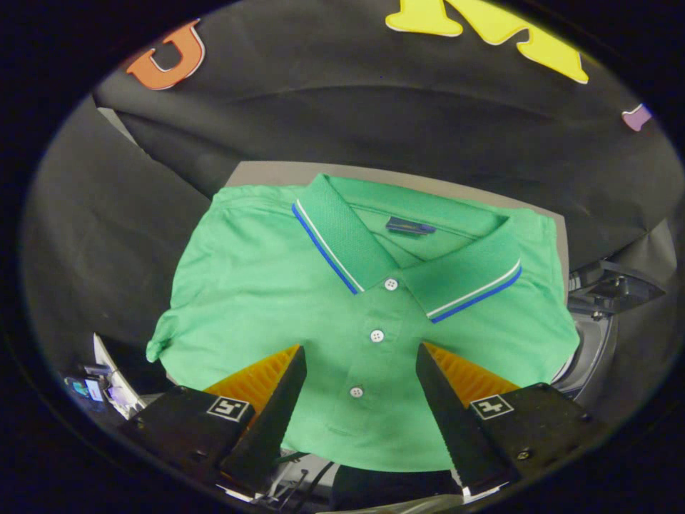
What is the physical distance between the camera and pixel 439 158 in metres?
0.519

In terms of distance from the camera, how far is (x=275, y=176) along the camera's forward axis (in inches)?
8.72

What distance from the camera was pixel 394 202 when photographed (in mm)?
150

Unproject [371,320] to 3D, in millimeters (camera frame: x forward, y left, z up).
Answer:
(136, -17, -45)

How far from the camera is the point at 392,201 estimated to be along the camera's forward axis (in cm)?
15.1

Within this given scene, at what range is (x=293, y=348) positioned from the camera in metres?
0.130

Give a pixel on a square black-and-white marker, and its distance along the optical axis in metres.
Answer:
[228, 408], 0.057 metres

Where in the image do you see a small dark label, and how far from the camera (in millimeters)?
(409, 227), 142 millimeters

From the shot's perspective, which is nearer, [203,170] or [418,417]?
[418,417]

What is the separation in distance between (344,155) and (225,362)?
2.009ft

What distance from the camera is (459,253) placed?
0.126 metres

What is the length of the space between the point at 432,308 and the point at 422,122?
1.631 feet

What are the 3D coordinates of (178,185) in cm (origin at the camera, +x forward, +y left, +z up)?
(61.4, 59.0, 28.5)

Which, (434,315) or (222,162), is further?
(222,162)

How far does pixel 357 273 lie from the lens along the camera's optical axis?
0.142 metres

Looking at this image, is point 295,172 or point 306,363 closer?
point 306,363

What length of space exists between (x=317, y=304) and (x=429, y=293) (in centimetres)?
7.0

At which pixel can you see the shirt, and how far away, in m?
(300, 314), 0.143 m

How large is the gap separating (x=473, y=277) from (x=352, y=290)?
75mm

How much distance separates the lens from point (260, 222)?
0.571 feet
